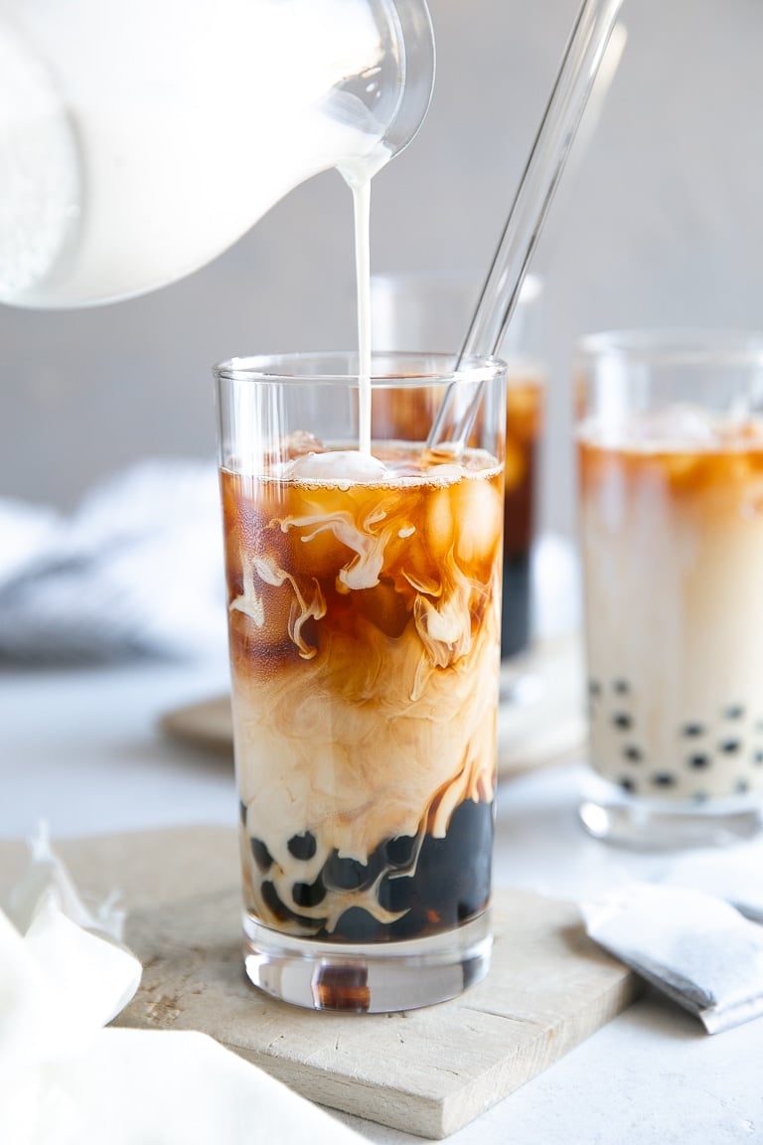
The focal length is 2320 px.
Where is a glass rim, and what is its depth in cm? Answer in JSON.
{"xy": [352, 374], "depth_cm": 55.6}
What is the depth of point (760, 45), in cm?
90.5
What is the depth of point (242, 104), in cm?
49.8
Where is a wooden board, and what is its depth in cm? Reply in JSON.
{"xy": [520, 714], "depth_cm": 76.9}
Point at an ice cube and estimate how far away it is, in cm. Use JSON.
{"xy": [338, 467], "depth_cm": 51.8}
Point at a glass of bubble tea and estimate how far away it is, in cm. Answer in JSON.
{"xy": [362, 675], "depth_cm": 52.2}
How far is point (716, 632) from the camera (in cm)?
66.3
